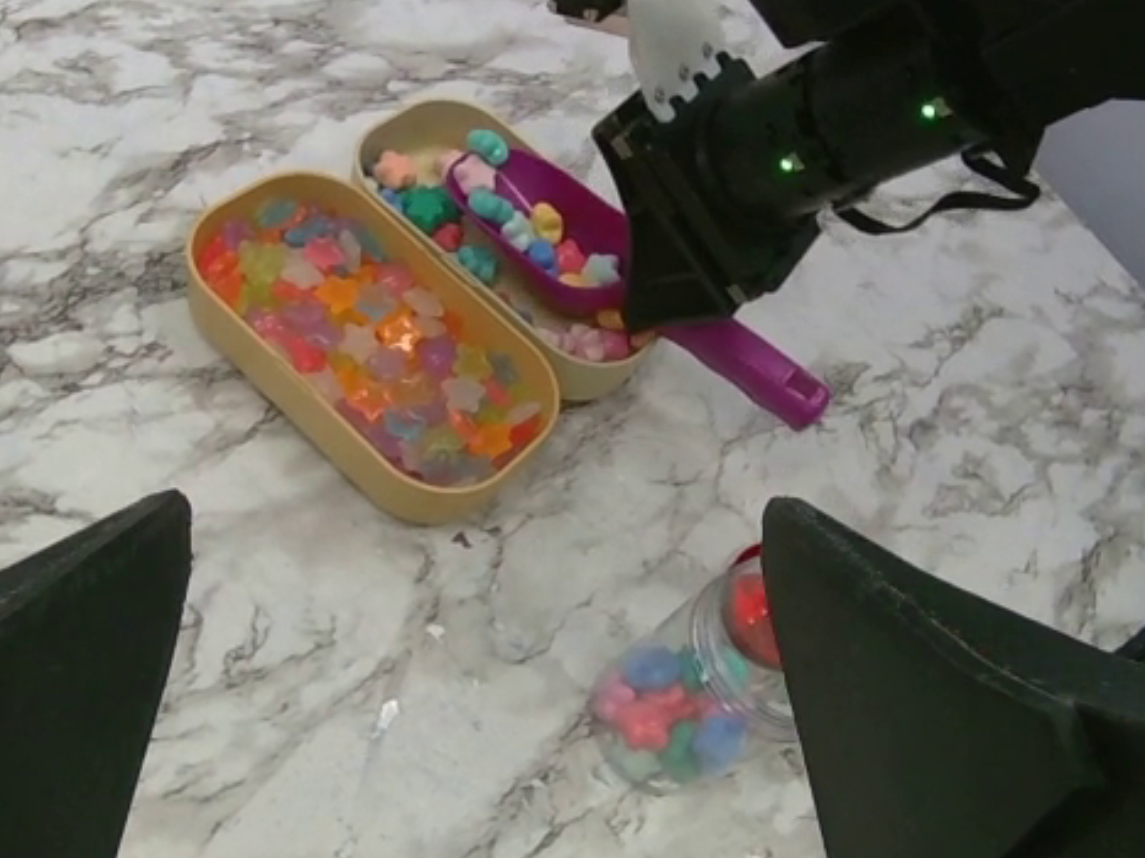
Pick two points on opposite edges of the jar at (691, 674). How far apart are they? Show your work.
Real size ≈ 6.3 cm
Opposite edges: (666, 621), (735, 765)
Apparent size = √((735 − 666)² + (765 − 621)²) = 160 px
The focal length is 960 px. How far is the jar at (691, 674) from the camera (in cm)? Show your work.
Distance from the camera = focal length × real size / apparent size = 960 × 6.3 / 160 = 37.8 cm
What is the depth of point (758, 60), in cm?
73.1
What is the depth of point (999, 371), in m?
0.624
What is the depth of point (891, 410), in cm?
57.7
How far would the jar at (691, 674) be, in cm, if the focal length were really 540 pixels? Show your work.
Distance from the camera = focal length × real size / apparent size = 540 × 6.3 / 160 = 21.3 cm
